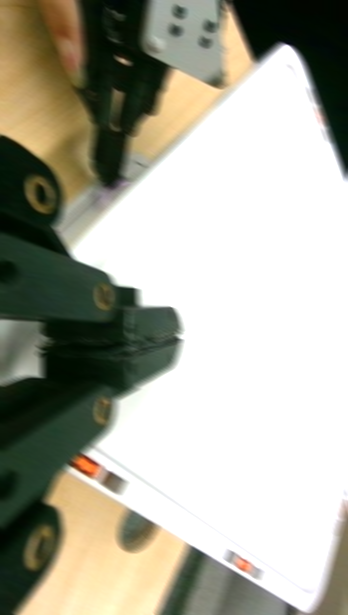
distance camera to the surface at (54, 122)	10.3 inches.
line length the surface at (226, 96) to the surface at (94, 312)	5.1 inches.
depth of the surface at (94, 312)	2.6 inches.
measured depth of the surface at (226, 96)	5.6 inches.
